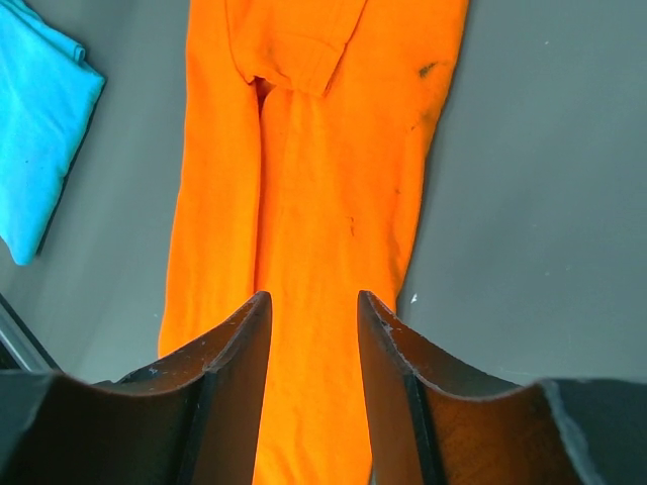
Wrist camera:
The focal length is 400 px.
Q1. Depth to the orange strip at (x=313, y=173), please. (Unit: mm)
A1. 273 millimeters from the camera.

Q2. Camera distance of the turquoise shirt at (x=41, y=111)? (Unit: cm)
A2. Estimated at 39.1 centimeters.

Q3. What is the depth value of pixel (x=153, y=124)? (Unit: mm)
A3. Its depth is about 354 millimeters.

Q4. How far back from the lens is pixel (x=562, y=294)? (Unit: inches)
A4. The depth is 8.7 inches.

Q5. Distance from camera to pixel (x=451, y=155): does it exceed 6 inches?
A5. yep

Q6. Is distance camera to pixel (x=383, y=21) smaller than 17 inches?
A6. yep

